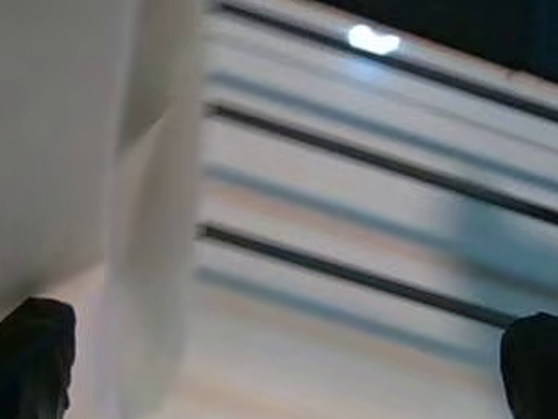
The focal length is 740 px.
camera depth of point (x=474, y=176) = 31 inches.
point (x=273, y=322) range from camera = 27 inches.
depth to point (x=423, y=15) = 33 inches.
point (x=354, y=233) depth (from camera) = 29 inches.
